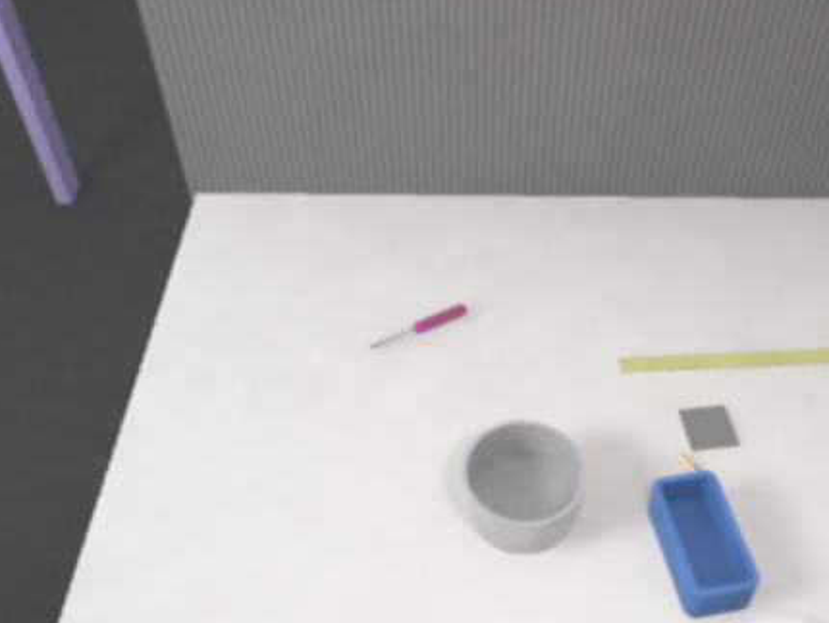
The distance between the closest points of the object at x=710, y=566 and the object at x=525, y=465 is 7 centimetres.
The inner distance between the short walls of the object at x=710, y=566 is 11 centimetres.
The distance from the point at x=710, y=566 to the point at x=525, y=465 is 21 centimetres.
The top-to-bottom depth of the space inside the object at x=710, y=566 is 4 centimetres.
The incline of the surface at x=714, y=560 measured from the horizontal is 0 degrees.
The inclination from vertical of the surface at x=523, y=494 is 90 degrees.
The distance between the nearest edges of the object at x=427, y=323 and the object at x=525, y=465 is 19 centimetres.
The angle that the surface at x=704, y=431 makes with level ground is 0 degrees.
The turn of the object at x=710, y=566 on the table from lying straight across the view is 82 degrees.
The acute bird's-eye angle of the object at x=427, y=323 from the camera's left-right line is 27 degrees.
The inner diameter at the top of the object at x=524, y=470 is 11 centimetres.
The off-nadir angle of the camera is 43 degrees.
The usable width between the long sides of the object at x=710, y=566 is 5 centimetres.
